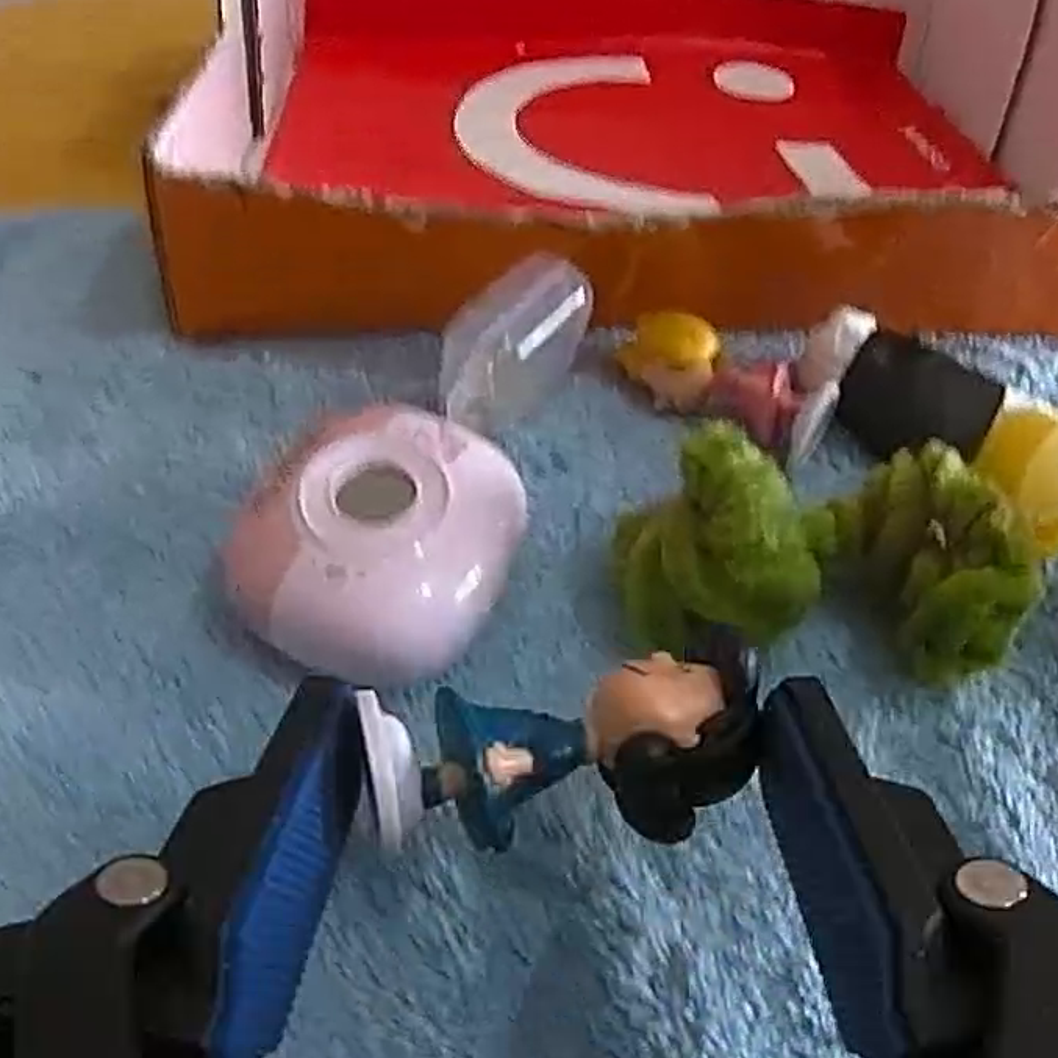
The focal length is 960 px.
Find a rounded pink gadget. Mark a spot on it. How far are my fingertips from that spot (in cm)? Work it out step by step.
Where the fingertips would meet: pixel (558, 705), depth ≈ 13.1 cm
Rounded pink gadget: pixel (371, 554), depth ≈ 14.6 cm
Forward = object depth - fingertip depth = 14.6 - 13.1 = 1.5 cm
Right of the fingertips ≈ -2.9 cm
Down from the fingertips ≈ -1.9 cm
Straight-line distance = √(forward² + right² + down²) = √(1.5² + (-2.9)² + (-1.9)²) = 3.8 cm
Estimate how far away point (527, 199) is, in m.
0.268
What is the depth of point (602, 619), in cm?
16.8
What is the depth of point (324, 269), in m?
0.199
